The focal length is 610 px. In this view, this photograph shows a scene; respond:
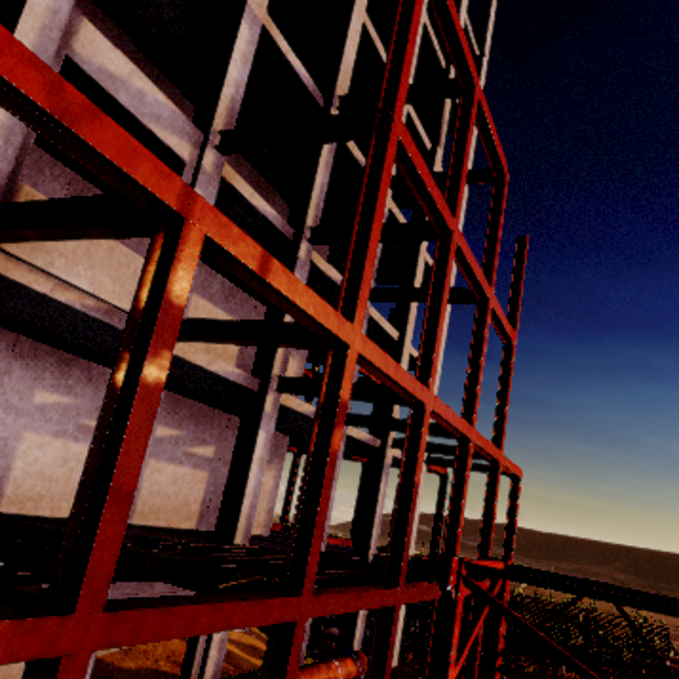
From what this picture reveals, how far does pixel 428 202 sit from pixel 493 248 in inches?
217

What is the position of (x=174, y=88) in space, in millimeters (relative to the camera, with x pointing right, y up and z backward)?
(-4568, 6969, -17034)

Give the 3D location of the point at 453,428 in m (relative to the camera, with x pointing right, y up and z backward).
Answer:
(3.02, -2.36, -15.92)

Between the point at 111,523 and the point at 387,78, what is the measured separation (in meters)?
9.00

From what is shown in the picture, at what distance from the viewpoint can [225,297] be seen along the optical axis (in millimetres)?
19478

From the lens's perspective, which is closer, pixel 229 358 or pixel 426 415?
pixel 426 415

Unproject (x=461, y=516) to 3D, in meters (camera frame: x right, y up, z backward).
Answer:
(3.18, -4.59, -15.68)

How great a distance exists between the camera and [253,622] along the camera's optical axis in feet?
24.3

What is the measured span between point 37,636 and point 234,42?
1170 cm

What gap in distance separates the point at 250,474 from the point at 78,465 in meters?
4.34

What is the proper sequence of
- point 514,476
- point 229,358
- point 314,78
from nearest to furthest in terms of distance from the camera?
point 229,358 < point 314,78 < point 514,476

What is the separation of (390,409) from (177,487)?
7.80 metres

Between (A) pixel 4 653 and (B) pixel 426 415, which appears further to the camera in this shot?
(B) pixel 426 415

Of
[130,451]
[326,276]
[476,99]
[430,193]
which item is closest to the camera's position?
[130,451]

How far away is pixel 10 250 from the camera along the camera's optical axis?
8.71 meters

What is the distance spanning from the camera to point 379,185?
33.4 feet

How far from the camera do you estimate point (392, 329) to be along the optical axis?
72.1 feet

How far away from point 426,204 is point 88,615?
10.4 m

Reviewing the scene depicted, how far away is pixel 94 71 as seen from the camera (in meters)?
9.85

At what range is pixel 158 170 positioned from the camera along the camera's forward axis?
18.6 feet

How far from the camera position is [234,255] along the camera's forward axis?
675cm

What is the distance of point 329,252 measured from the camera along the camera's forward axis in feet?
85.0

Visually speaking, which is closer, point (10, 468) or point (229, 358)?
point (10, 468)
